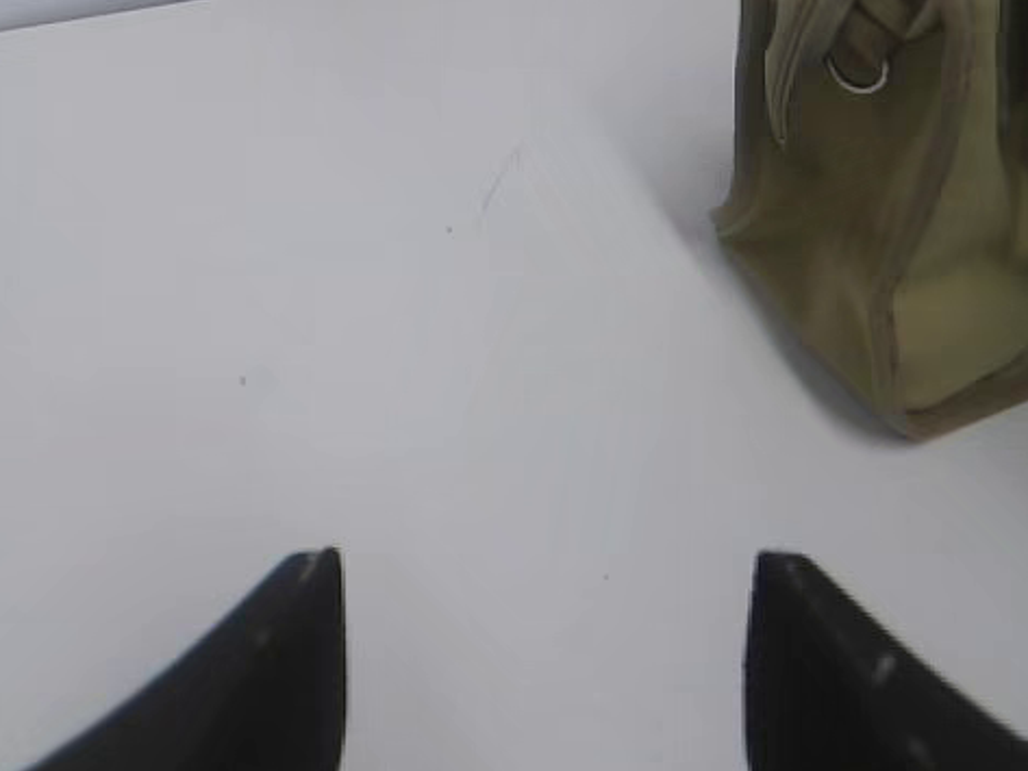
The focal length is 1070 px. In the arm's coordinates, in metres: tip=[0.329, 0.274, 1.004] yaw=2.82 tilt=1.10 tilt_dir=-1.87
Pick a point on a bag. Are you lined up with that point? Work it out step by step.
Bag: pixel (974, 200)
Going straight down, the gripper lands: below the picture
Gap right in the picture ≈ 0.142 m
Gap up in the picture ≈ 0.224 m
Picture right, in the arm's axes = (cos(yaw), sin(yaw)) = (cos(2.82), sin(2.82)) = (-0.949, 0.316)
Picture up, in the arm's axes = (-sin(yaw), cos(yaw)) = (-0.316, -0.949)
Move = gap right × picture right + gap up × picture up = 0.142 × (-0.949, 0.316) + 0.224 × (-0.316, -0.949) = (-0.206, -0.168) m
Target = tip + move = (0.329, 0.274) + (-0.206, -0.168) = (0.123, 0.106) m
Distance to move = √((-0.206)² + (-0.168)²) = 0.266 m
Lined up (within 0.02 m)? 0.266 ≥ 0.02, so no
